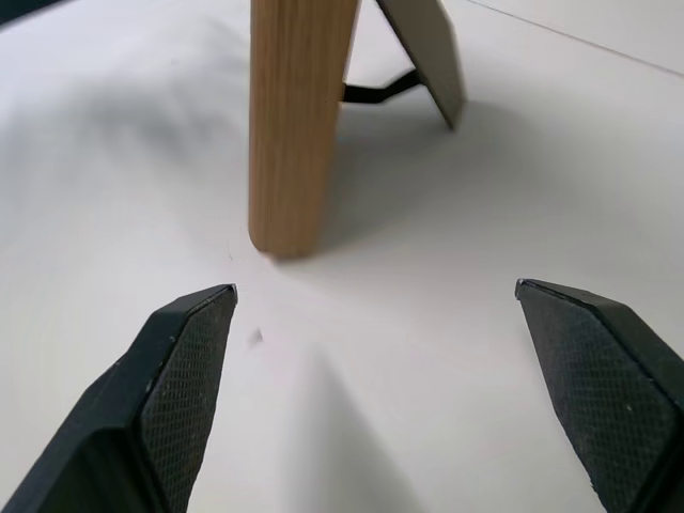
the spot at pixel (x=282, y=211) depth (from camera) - 166 millimeters
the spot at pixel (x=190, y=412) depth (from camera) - 72 millimeters
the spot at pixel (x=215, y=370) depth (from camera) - 86 millimeters
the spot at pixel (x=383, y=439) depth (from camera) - 131 millimeters
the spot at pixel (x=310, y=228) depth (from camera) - 173 millimeters
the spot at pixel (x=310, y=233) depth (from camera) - 175 millimeters
